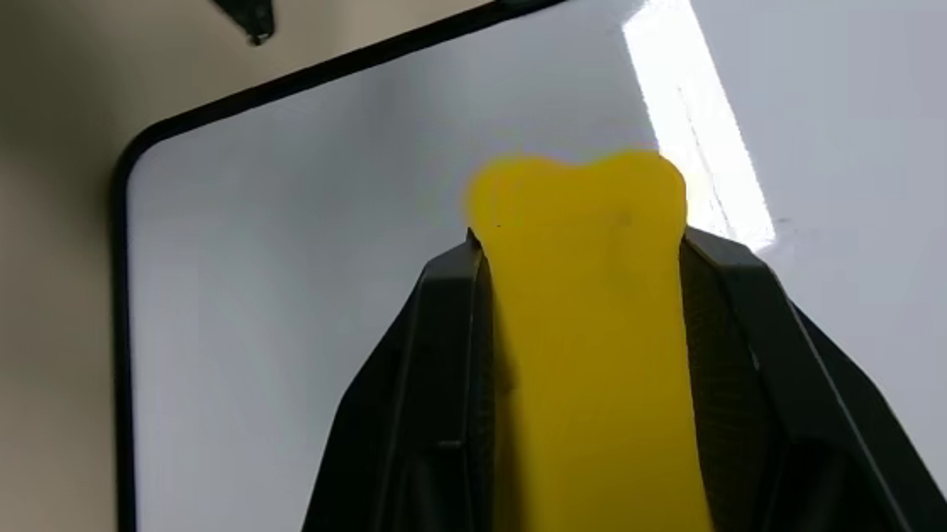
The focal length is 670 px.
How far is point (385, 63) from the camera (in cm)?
12.9
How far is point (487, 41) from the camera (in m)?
0.125
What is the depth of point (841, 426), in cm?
6.2
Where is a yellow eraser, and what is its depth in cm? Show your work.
Position in the image: (581, 351)
Endpoints: (508, 389), (688, 370)
Size in the image = √((688 − 508)² + (389 − 370)²) = 181 px
Physical size ≈ 2.4 cm
Distance from the camera = focal length × physical size / size in the image = 670 × 2.4 / 181 = 8.9 cm
